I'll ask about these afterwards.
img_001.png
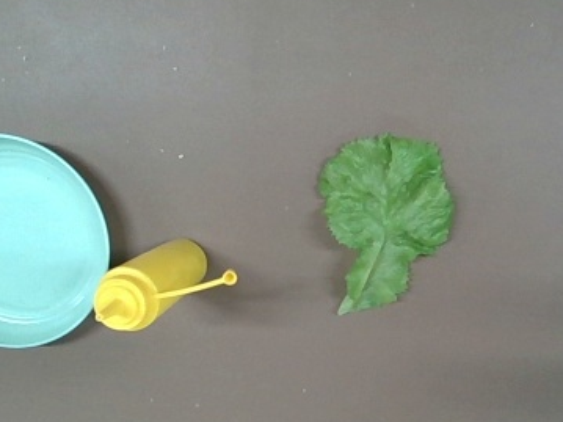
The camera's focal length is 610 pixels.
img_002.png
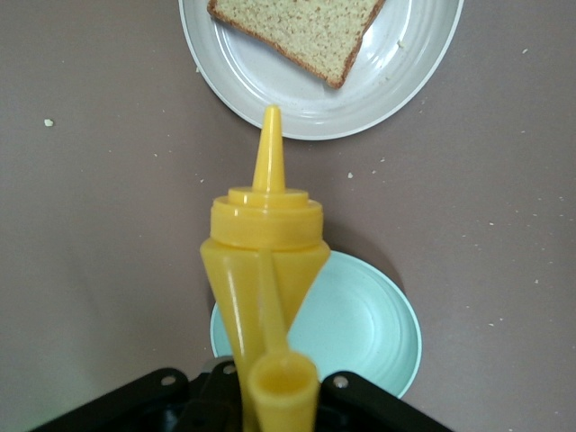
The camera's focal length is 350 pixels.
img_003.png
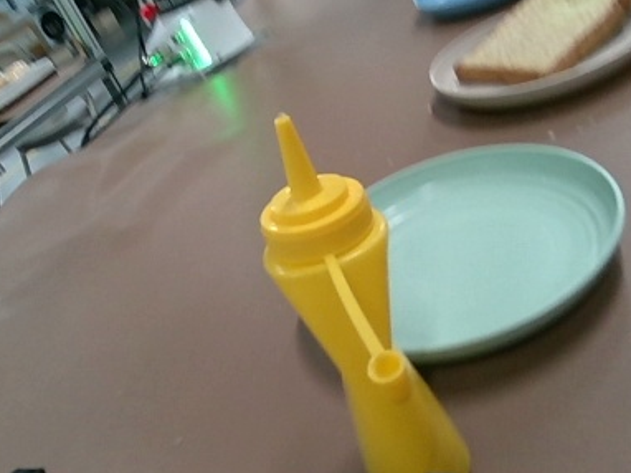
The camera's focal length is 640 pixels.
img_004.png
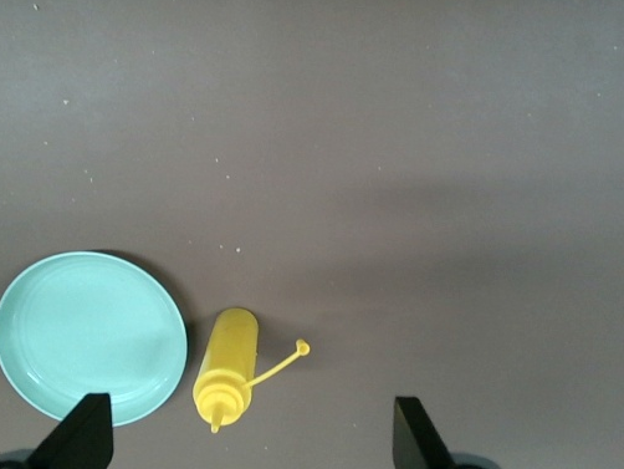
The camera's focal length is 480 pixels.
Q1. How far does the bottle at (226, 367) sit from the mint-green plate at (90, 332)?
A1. 20.4cm.

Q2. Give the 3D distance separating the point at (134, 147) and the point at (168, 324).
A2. 18.8cm.

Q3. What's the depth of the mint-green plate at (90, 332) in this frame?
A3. 50.9cm.

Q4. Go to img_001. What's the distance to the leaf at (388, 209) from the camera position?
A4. 53.3cm.

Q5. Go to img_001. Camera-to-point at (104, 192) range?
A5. 58.1cm.

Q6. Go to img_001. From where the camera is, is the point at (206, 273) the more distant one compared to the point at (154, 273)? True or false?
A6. True.

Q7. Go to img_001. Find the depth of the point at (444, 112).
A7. 53.3cm.

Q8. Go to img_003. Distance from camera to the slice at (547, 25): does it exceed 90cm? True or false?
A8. False.

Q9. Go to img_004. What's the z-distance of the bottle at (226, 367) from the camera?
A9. 39.6cm.

